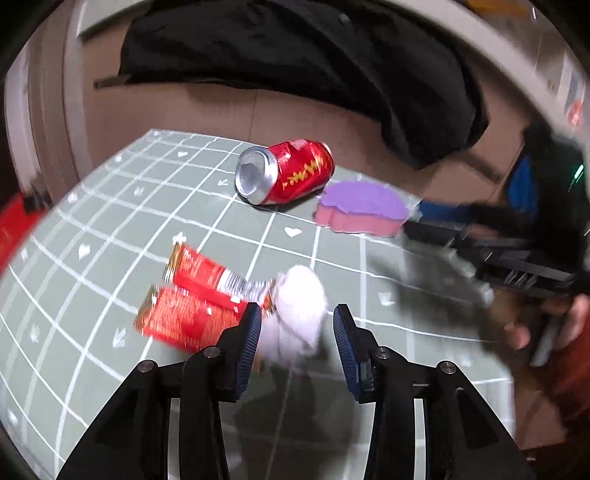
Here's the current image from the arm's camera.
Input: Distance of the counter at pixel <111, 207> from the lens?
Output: Its depth is about 185 millimeters.
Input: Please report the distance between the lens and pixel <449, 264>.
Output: Around 245 millimeters.
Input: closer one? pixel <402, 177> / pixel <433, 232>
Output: Looks like pixel <433, 232>.
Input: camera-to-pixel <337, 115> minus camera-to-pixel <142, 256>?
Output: Pixel <337, 115> is farther by 124 millimeters.
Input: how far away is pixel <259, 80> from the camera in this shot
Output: Looks like 259 millimeters.
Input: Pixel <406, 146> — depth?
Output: Depth: 274 millimeters.
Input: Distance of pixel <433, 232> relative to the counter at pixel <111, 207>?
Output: It's about 305 millimeters.
